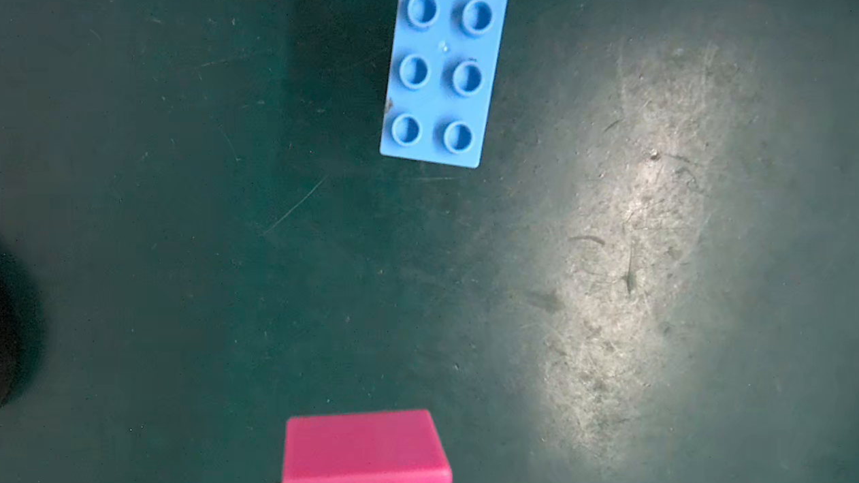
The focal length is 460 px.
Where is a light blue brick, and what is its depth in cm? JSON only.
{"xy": [446, 39], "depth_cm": 14.8}
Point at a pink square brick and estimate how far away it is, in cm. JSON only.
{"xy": [369, 474], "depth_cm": 7.8}
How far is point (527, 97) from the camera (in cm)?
20.7
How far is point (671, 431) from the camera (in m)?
0.236
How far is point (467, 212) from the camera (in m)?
0.219
